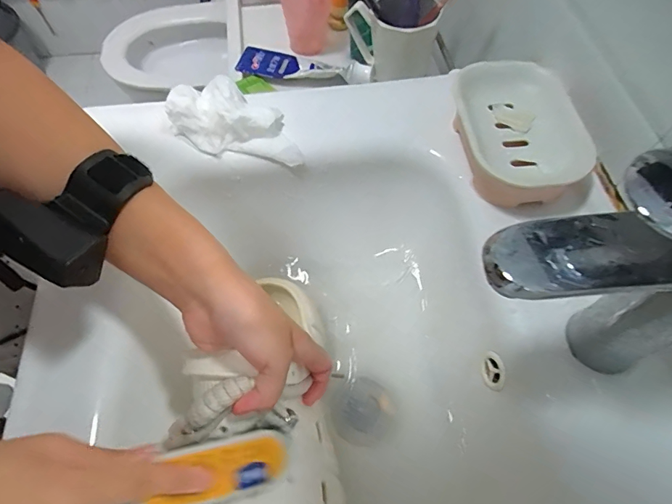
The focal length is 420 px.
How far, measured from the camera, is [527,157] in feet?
1.171

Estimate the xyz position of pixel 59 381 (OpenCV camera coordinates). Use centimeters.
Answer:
(-20.1, 9.4, 30.5)

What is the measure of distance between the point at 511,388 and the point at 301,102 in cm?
33.0

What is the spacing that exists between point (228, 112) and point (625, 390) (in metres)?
0.380

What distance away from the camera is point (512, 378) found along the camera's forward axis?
32.3 cm

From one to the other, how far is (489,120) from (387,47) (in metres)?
0.242

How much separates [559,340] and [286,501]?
0.227m

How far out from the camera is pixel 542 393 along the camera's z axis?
1.002 feet

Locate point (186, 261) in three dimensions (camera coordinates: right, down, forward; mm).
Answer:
(-95, 6, 265)

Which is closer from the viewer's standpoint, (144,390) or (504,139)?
(144,390)

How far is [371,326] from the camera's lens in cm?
44.0

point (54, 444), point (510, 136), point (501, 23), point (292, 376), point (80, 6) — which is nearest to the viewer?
point (54, 444)

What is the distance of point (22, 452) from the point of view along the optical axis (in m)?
0.205

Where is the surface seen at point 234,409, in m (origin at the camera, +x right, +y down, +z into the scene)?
(-0.067, 0.104, 0.277)

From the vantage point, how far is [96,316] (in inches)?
12.59

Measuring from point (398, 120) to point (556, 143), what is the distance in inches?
5.59

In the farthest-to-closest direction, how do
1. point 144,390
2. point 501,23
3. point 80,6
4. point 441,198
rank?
point 80,6 → point 501,23 → point 441,198 → point 144,390

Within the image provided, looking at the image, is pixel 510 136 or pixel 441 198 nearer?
pixel 510 136

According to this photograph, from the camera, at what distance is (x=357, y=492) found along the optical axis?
0.349 m

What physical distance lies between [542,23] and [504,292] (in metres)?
0.427

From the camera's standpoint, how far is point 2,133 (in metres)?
0.260

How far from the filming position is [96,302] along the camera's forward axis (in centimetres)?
32.1
